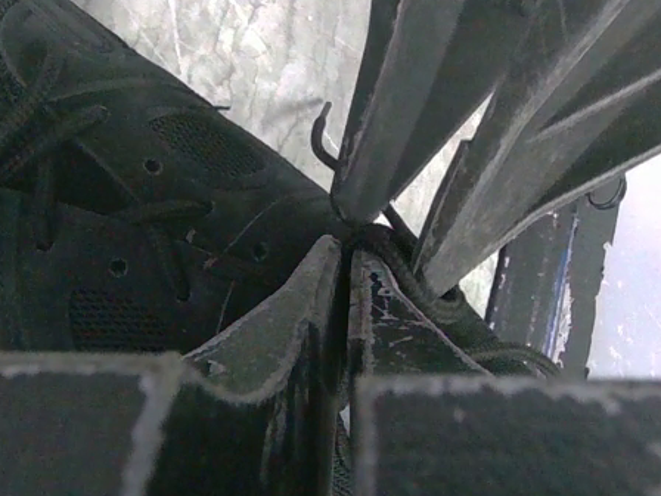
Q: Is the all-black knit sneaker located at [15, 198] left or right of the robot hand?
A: Left.
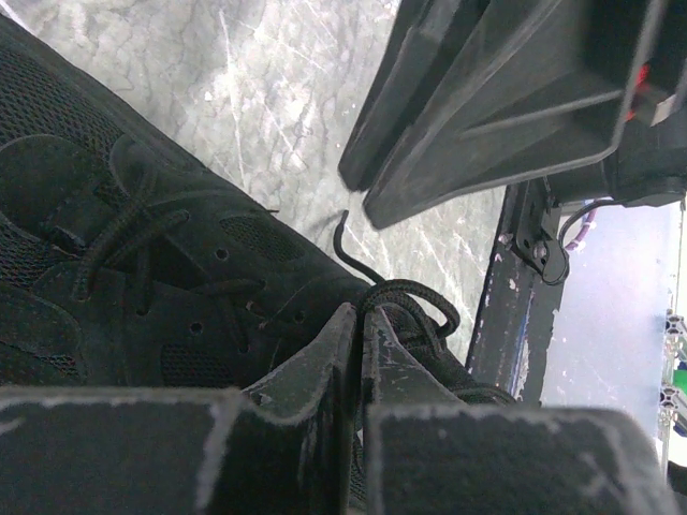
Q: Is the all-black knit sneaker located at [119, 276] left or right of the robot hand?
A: Left.
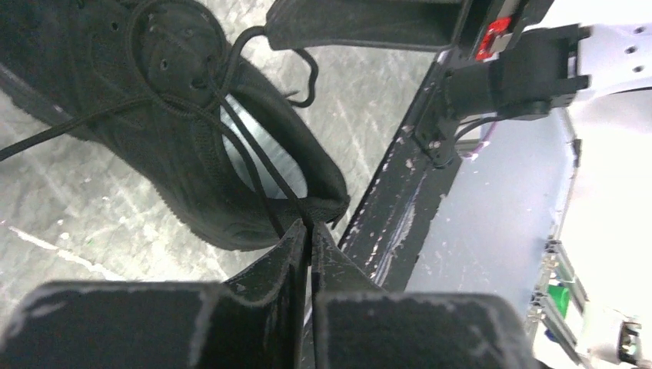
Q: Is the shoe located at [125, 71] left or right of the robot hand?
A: Left.
